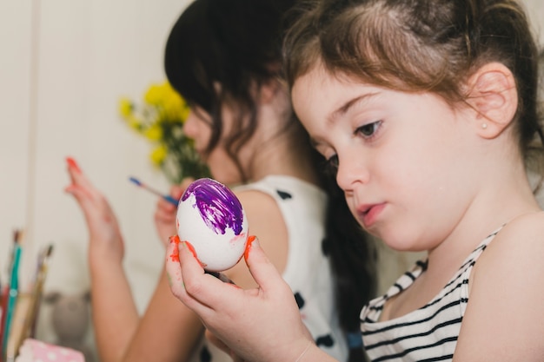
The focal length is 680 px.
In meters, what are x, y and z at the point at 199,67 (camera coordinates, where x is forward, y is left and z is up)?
(1.06, 0.11, 0.18)

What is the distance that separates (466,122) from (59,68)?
1.08 m

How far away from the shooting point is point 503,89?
0.71 metres

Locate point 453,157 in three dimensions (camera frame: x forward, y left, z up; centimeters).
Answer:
(70, -19, 2)

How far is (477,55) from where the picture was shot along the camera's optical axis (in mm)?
723

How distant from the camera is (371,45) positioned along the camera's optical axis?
0.73 m

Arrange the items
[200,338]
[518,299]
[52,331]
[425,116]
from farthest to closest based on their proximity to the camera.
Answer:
[52,331]
[200,338]
[425,116]
[518,299]

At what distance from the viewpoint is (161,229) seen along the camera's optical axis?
1244 millimetres

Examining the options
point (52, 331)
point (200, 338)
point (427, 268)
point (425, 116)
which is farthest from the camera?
point (52, 331)

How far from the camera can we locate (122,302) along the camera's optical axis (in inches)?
45.5

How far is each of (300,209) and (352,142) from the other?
276mm

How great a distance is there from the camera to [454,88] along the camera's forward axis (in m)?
0.71

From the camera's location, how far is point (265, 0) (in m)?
1.04

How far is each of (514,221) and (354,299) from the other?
46 centimetres

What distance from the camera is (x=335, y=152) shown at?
0.75 meters

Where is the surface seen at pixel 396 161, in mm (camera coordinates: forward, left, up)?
(690, -127, 20)

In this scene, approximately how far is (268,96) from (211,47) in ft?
0.38

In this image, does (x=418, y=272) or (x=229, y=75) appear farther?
(x=229, y=75)

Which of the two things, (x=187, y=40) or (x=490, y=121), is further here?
(x=187, y=40)

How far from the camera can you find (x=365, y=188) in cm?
71

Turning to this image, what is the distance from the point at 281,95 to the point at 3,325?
510 millimetres

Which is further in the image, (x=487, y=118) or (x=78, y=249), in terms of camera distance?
(x=78, y=249)

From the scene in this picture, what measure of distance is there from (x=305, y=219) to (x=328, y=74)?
298mm
